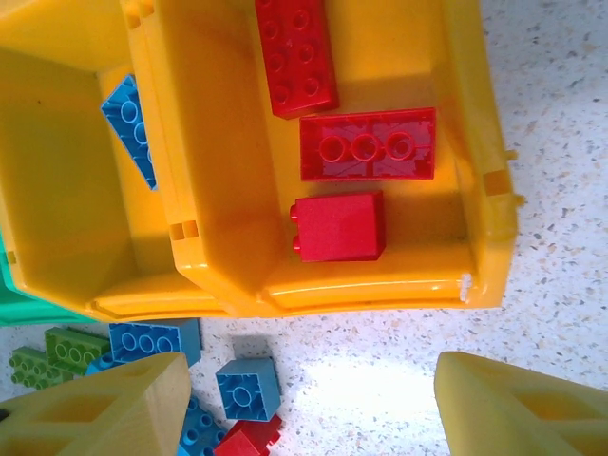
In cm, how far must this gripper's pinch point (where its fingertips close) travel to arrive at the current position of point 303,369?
15.4

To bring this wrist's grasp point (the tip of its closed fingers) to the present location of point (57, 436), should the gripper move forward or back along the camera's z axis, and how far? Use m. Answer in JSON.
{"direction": "back", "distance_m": 0.036}

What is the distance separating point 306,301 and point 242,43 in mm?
140

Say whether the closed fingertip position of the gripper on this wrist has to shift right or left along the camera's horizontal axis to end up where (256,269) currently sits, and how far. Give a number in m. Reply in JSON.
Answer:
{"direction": "left", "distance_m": 0.025}

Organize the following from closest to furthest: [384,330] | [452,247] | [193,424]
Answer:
1. [452,247]
2. [384,330]
3. [193,424]

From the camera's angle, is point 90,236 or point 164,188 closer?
point 164,188

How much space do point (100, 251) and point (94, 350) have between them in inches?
3.96

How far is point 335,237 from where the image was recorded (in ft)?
0.580

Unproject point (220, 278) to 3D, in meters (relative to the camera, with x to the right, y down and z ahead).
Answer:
(-0.036, 0.020, 0.161)

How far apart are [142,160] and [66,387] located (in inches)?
7.04

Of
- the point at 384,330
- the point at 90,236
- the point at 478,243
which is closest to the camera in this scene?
the point at 478,243

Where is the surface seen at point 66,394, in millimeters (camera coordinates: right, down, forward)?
(-45, 31, 69)

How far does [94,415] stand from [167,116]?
113 millimetres

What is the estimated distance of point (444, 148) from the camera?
0.184 m

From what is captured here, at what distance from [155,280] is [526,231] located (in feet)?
0.709

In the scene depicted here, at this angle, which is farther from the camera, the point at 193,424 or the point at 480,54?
the point at 193,424

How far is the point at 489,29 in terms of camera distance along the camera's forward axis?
0.172 metres

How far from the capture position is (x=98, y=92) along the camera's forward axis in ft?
0.829

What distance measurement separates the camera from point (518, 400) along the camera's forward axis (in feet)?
0.222

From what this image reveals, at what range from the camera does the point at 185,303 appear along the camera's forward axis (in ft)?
0.695

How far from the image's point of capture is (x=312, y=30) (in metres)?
0.179

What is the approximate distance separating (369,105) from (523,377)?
154 mm

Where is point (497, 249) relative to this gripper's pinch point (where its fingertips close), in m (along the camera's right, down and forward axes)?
(0.061, -0.029, 0.028)

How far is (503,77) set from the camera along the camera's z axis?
0.567 feet

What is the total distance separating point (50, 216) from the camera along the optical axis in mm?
214

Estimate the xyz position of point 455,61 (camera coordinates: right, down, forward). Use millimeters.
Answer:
(45, -52, 112)
